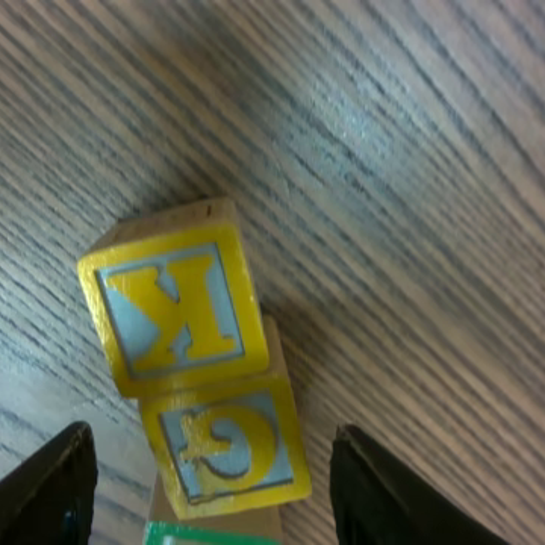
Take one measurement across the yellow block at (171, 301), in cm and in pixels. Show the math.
True span ≈ 2.9 cm
Edge pixels: (94, 320), (250, 282)
Span in pixels = sqrt((250 - 94)^2 + (320 - 282)^2) = 161 px
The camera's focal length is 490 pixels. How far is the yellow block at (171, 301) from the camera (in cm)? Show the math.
Depth = focal length * true span / span in pixels = 490 * 2.9 / 161 = 8.8 cm
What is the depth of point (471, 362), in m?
0.122
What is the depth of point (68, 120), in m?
0.109
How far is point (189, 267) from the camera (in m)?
0.086
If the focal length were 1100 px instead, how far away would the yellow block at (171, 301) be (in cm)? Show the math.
Depth = focal length * true span / span in pixels = 1100 * 2.9 / 161 = 19.8 cm
